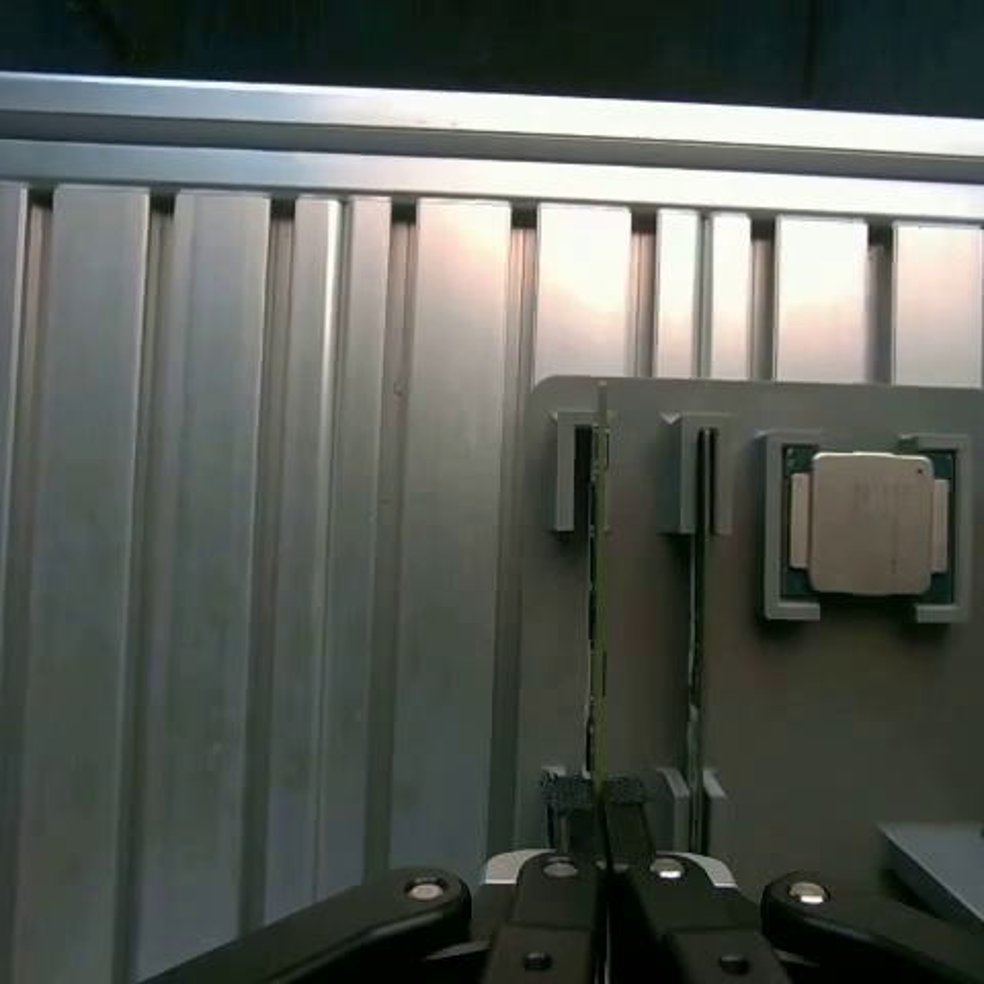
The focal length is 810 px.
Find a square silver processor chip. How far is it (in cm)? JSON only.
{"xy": [874, 501], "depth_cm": 24.4}
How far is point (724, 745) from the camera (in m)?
0.254
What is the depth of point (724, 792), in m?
0.253
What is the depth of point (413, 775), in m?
0.258
